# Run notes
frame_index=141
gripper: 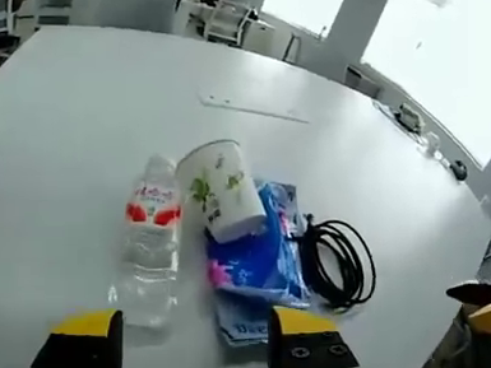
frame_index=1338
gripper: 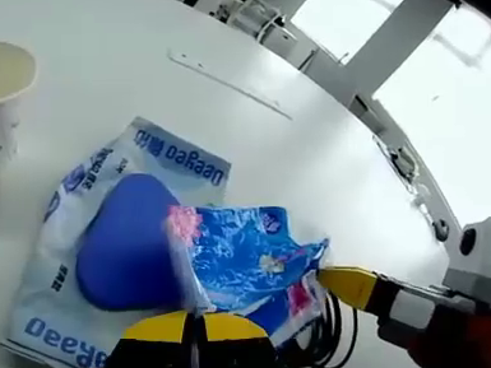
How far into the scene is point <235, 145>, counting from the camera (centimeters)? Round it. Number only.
35

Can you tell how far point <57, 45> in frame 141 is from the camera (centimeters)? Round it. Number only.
53

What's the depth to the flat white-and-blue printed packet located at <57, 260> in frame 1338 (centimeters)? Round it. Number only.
12

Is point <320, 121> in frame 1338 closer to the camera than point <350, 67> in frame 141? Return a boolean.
true

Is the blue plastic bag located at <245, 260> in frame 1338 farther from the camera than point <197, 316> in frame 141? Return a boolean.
false

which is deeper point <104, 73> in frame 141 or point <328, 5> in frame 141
point <328, 5> in frame 141

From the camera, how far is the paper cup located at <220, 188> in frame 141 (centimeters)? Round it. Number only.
23

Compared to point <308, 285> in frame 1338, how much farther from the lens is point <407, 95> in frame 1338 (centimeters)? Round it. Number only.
220

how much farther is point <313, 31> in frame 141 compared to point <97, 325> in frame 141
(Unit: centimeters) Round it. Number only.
324

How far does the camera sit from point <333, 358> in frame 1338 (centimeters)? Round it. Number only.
23

